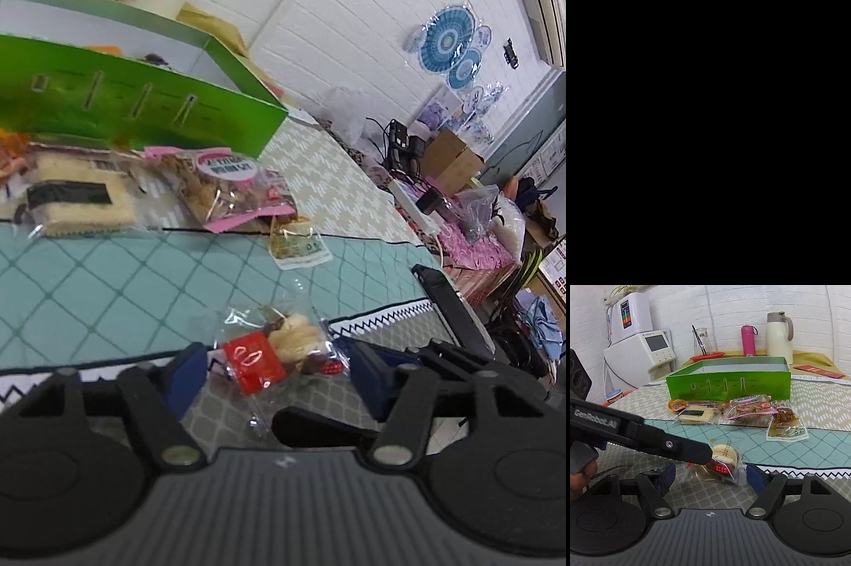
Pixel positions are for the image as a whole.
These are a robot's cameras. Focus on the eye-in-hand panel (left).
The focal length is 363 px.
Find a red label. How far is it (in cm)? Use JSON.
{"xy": [272, 352], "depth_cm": 16.5}
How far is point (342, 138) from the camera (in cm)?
99.5
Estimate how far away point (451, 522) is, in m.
0.041
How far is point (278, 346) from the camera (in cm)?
17.1
